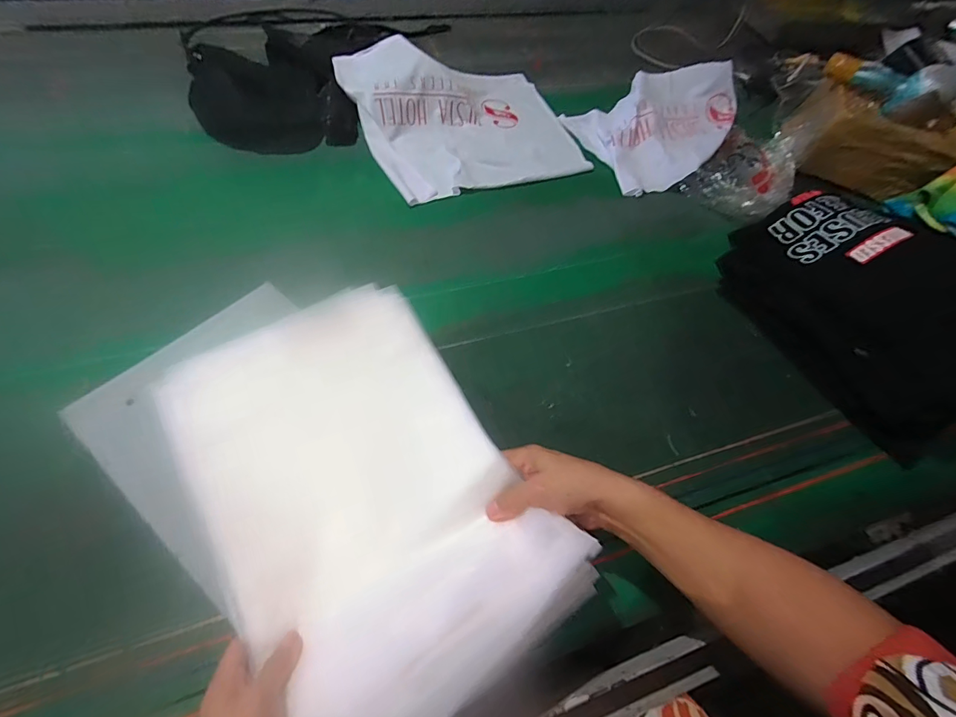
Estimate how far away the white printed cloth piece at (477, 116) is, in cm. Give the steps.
Opposite edges: (333, 58), (592, 168)
Actual size ~ 48.0 cm
Apparent size = sqrt((592 - 333)**2 + (168 - 58)**2) = 281 px
Focal length ~ 430 px
Distance from the camera = focal length * actual size / apparent size = 430 * 48.0 / 281 = 73.5 cm
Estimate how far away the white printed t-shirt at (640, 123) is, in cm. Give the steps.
Opposite edges: (583, 147), (731, 63)
Actual size ~ 30.3 cm
Apparent size = sqrt((731 - 583)**2 + (147 - 63)**2) = 170 px
Distance from the camera = focal length * actual size / apparent size = 430 * 30.3 / 170 = 76.6 cm
